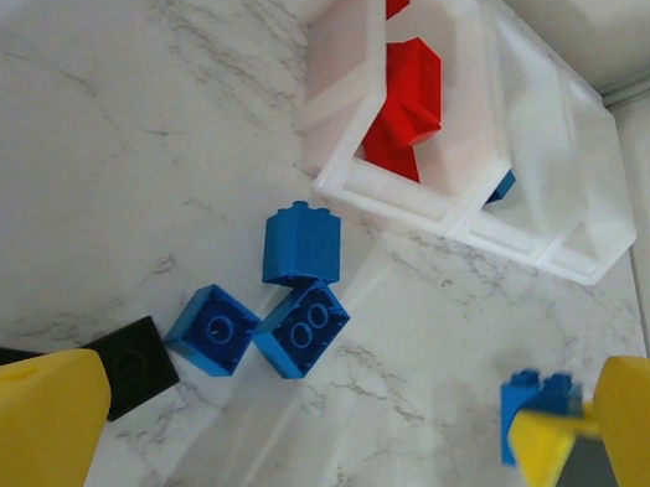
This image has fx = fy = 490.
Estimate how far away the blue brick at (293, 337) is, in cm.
26.9
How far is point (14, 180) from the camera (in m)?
0.206
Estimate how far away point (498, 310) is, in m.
0.425
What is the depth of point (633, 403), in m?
0.086
